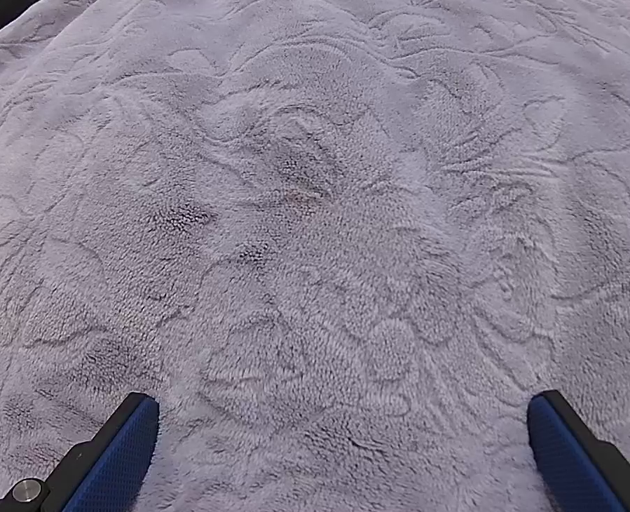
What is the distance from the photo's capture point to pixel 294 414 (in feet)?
0.303

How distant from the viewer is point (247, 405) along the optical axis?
0.310 feet

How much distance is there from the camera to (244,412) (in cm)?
9.4

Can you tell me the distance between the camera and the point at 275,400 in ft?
0.308

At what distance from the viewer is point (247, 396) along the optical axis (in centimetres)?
9.5
